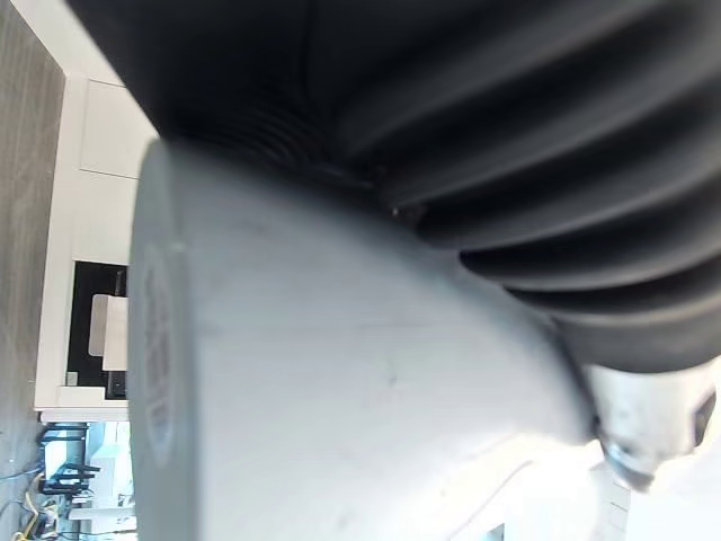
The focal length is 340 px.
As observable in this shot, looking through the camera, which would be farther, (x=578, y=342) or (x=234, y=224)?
(x=578, y=342)

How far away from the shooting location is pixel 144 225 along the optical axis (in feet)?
0.239

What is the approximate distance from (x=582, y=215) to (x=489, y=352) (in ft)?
0.101

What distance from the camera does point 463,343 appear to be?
0.068m

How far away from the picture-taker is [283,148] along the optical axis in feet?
0.213

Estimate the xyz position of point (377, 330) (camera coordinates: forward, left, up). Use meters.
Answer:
(0.061, -0.001, -0.009)

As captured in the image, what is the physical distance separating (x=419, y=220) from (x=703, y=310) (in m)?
0.055

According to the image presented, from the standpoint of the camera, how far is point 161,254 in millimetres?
61

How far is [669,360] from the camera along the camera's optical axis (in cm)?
7.3

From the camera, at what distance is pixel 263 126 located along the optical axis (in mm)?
63

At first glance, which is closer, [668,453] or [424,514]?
[424,514]

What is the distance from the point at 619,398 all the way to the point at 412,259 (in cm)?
6.2

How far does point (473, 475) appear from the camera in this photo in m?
0.069

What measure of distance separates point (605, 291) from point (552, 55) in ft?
0.147

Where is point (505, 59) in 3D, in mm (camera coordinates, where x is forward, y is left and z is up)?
(47, -18, 29)

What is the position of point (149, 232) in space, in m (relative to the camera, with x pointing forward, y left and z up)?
(0.070, 0.045, 0.009)

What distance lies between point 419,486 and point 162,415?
0.157 ft

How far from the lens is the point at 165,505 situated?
2.46 inches

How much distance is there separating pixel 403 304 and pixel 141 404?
7.0cm

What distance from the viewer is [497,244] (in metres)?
0.065
